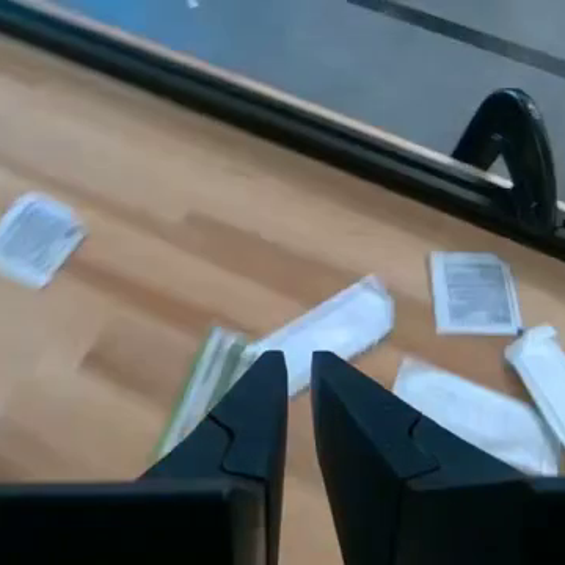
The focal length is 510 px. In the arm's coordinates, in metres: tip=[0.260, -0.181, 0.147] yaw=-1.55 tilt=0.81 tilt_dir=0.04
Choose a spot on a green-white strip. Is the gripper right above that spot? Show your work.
Green-white strip: pixel (200, 385)
Where the gripper would land: (285, 461)
Offset right in the image ≈ -0.045 m
Offset up in the image ≈ 0.039 m
Image right, in the arm's axes = (cos(yaw), sin(yaw)) = (cos(-1.55), sin(-1.55)) = (0.021, -1.000)
Image up, in the arm's axes = (-sin(yaw), cos(yaw)) = (1.000, 0.021)
Move = offset right × image right + offset up × image up = -0.045 × (0.021, -1.000) + 0.039 × (1.000, 0.021) = (0.038, 0.046) m
Target = tip + move = (0.260, -0.181) + (0.038, 0.046) = (0.298, -0.135) m
Distance to move = √(0.038² + 0.046²) = 0.060 m
Lined up (within 0.02 m)? 0.060 ≥ 0.02, so no
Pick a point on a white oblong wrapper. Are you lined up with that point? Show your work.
White oblong wrapper: pixel (325, 333)
Where the gripper would land: (285, 461)
Offset right in the image ≈ 0.024 m
Offset up in the image ≈ 0.069 m
Image right, in the arm's axes = (cos(yaw), sin(yaw)) = (cos(-1.55), sin(-1.55)) = (0.021, -1.000)
Image up, in the arm's axes = (-sin(yaw), cos(yaw)) = (1.000, 0.021)
Move = offset right × image right + offset up × image up = 0.024 × (0.021, -1.000) + 0.069 × (1.000, 0.021) = (0.070, -0.023) m
Target = tip + move = (0.260, -0.181) + (0.070, -0.023) = (0.330, -0.204) m
Distance to move = √(0.070² + (-0.023)²) = 0.074 m
Lined up (within 0.02 m)? 0.074 ≥ 0.02, so no
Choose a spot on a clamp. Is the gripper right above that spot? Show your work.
Clamp: pixel (515, 149)
Where the gripper would land: (285, 461)
Offset right in the image ≈ 0.141 m
Offset up in the image ≈ 0.173 m
Image right, in the arm's axes = (cos(yaw), sin(yaw)) = (cos(-1.55), sin(-1.55)) = (0.021, -1.000)
Image up, in the arm's axes = (-sin(yaw), cos(yaw)) = (1.000, 0.021)
Move = offset right × image right + offset up × image up = 0.141 × (0.021, -1.000) + 0.173 × (1.000, 0.021) = (0.176, -0.137) m
Target = tip + move = (0.260, -0.181) + (0.176, -0.137) = (0.436, -0.318) m
Distance to move = √(0.176² + (-0.137)²) = 0.223 m
Lined up (within 0.02 m)? 0.223 ≥ 0.02, so no
